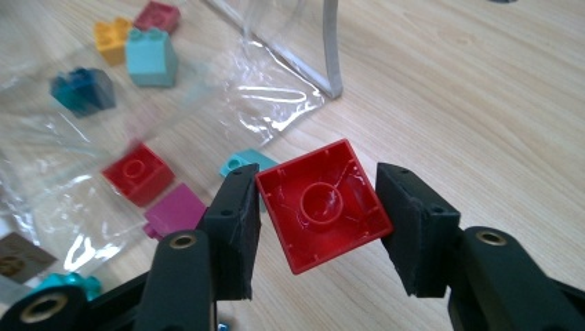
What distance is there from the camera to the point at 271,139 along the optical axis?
22.8 centimetres

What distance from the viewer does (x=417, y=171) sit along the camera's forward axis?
8.45 inches

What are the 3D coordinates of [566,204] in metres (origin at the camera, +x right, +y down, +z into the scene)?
(0.187, 0.026, 0.202)

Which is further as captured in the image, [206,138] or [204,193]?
[206,138]

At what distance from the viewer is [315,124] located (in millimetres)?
234

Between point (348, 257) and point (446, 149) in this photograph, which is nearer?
point (348, 257)

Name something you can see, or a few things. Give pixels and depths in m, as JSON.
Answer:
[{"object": "red block", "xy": [323, 203], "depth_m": 0.096}]

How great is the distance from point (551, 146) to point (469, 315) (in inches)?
8.94

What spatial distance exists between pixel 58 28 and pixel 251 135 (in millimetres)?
234

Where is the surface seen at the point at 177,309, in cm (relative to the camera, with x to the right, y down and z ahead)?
(-1.9, 2.4, 5.0)

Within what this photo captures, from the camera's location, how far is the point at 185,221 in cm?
16.8

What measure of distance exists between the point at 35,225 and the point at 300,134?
0.192 metres

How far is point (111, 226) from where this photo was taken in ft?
0.650

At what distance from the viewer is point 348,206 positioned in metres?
0.097

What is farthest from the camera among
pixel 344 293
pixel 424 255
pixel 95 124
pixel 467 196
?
pixel 95 124

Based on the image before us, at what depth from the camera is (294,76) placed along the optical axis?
257 millimetres

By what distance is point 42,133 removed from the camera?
23.4cm

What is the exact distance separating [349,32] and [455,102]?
0.116 metres
